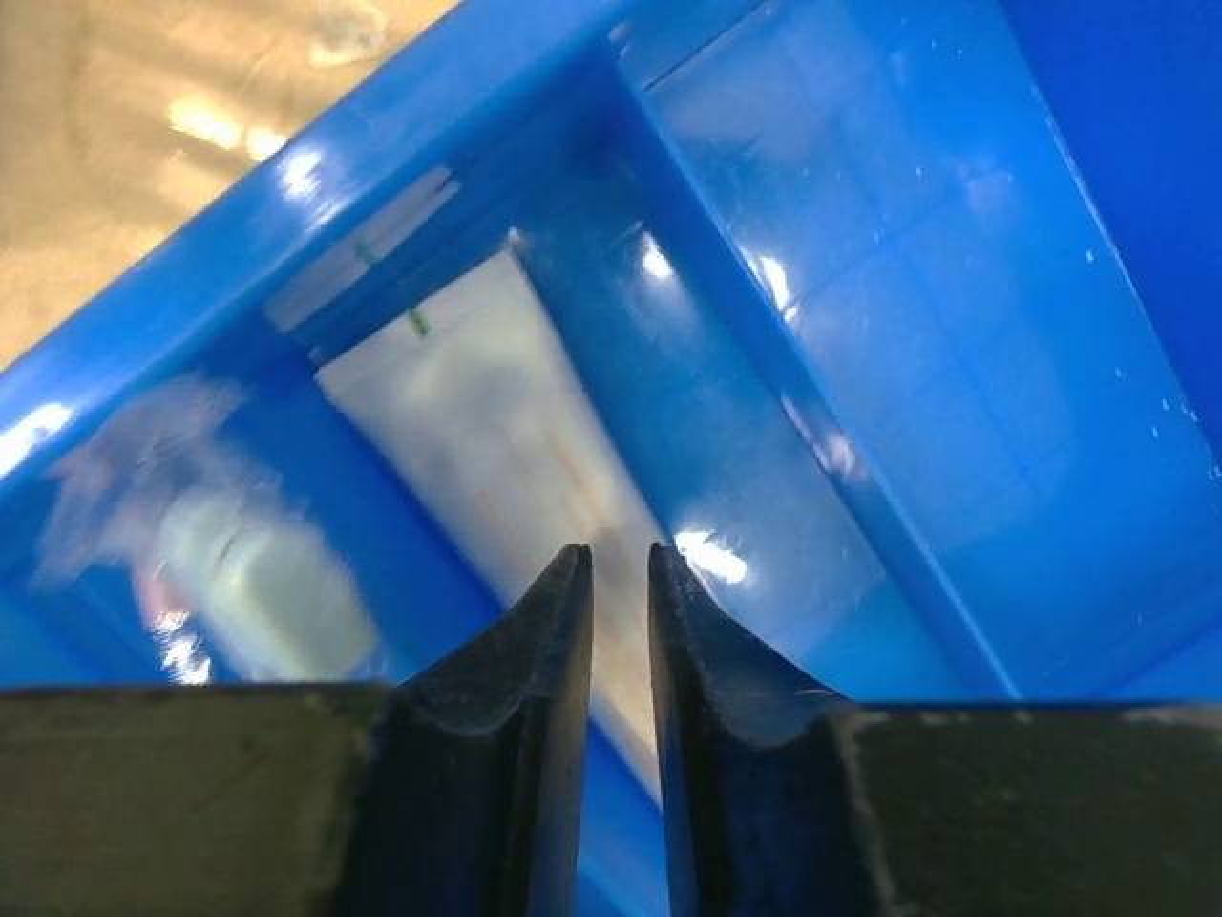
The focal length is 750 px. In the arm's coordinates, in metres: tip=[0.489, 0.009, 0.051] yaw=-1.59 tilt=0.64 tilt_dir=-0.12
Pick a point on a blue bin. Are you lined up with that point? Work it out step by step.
Blue bin: at (909, 362)
Spot straight below the gripper: (612, 524)
Gap right in the picture: about 0.069 m
Gap up in the picture: about 0.035 m
Picture right, in the arm's axes = (cos(yaw), sin(yaw)) = (cos(-1.59), sin(-1.59)) = (-0.019, -1.000)
Picture up, in the arm's axes = (-sin(yaw), cos(yaw)) = (1.000, -0.019)
Move = gap right * picture right + gap up * picture up = 0.069 * (-0.019, -1.000) + 0.035 * (1.000, -0.019) = (0.034, -0.070) m
Goal = tip + move = (0.489, 0.009) + (0.034, -0.070) = (0.523, -0.061) m
Distance to move = sqrt(0.034^2 + (-0.070)^2) = 0.078 m
Lined up (within 0.02 m)? 0.078 >= 0.02, so no
